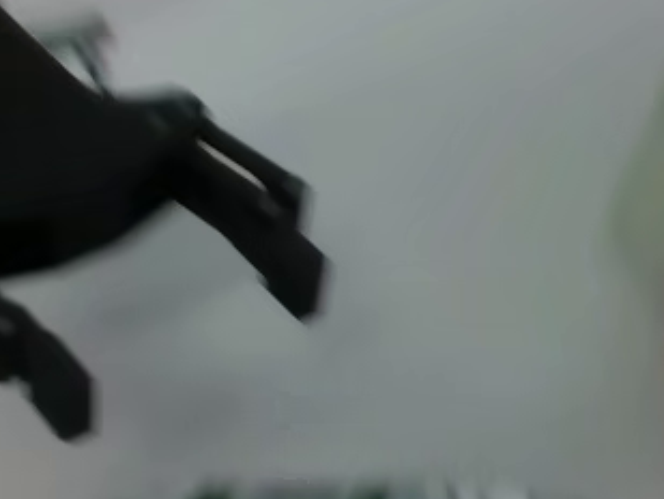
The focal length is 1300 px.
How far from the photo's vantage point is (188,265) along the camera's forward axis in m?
0.49

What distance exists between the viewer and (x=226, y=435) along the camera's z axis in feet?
1.40

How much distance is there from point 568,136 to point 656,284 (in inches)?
3.51

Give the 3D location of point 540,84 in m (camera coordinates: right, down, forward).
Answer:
(0.085, -0.067, 0.526)

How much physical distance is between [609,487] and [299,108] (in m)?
0.24

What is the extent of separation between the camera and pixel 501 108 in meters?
0.52

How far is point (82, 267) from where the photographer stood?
50.9 cm

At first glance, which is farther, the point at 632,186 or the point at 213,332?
the point at 213,332

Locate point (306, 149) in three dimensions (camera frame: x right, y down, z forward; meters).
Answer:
(-0.011, -0.041, 0.531)

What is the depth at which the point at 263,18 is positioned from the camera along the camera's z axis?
616mm

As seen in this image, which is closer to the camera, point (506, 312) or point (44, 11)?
point (506, 312)

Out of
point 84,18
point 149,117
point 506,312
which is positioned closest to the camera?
point 149,117

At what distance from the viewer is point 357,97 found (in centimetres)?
55.0

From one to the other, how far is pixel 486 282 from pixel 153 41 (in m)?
0.25

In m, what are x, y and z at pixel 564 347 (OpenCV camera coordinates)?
(0.075, 0.032, 0.420)

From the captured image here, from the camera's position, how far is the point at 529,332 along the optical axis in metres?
0.43

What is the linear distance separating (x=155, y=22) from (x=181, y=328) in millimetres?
218

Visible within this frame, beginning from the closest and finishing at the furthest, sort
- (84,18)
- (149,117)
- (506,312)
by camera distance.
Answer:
(149,117), (506,312), (84,18)

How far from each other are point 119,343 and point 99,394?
24 millimetres

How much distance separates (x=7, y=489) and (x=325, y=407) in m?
0.11

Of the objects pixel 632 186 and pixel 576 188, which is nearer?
pixel 632 186

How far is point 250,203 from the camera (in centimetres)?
34.7

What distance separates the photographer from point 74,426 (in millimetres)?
315
